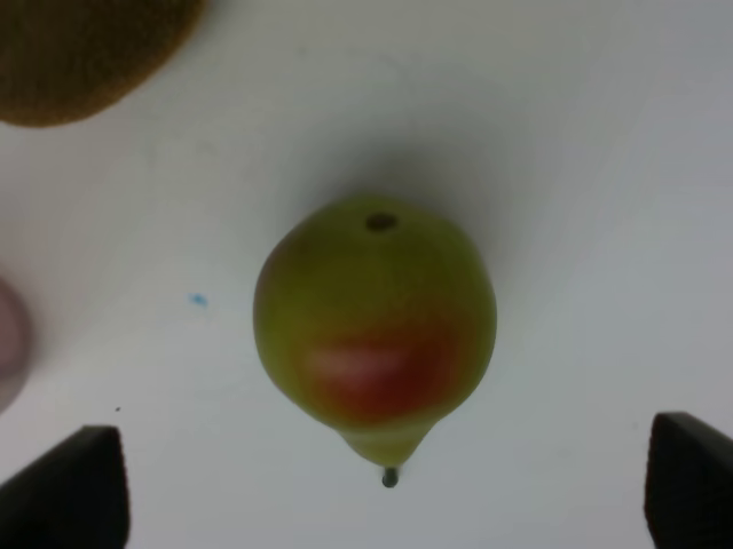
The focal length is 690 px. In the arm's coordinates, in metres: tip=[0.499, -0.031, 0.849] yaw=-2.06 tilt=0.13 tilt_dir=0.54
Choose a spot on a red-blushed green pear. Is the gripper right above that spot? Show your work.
Red-blushed green pear: at (375, 326)
Going straight down, the gripper lands at: (407, 337)
Offset right in the picture ≈ -0.007 m
Offset up in the picture ≈ 0.003 m
Picture right, in the arm's axes = (cos(yaw), sin(yaw)) = (cos(-2.06), sin(-2.06)) = (-0.470, -0.883)
Picture up, in the arm's axes = (-sin(yaw), cos(yaw)) = (0.883, -0.470)
Move = offset right * picture right + offset up * picture up = -0.007 * (-0.470, -0.883) + 0.003 * (0.883, -0.470) = (0.006, 0.005) m
Target = tip + move = (0.499, -0.031) + (0.006, 0.005) = (0.505, -0.026) m
Distance to move = sqrt(0.006^2 + 0.005^2) = 0.008 m
Lined up (within 0.02 m)? 0.008 < 0.02, so yes
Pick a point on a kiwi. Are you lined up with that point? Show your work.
Kiwi: at (80, 52)
Going straight down, the gripper lands at: (407, 337)
Offset right in the picture ≈ -0.083 m
Offset up in the picture ≈ 0.066 m
Picture right, in the arm's axes = (cos(yaw), sin(yaw)) = (cos(-2.06), sin(-2.06)) = (-0.470, -0.883)
Picture up, in the arm's axes = (-sin(yaw), cos(yaw)) = (0.883, -0.470)
Move = offset right * picture right + offset up * picture up = -0.083 * (-0.470, -0.883) + 0.066 * (0.883, -0.470) = (0.097, 0.042) m
Target = tip + move = (0.499, -0.031) + (0.097, 0.042) = (0.596, 0.011) m
Distance to move = sqrt(0.097^2 + 0.042^2) = 0.106 m
Lined up (within 0.02 m)? 0.106 >= 0.02, so no
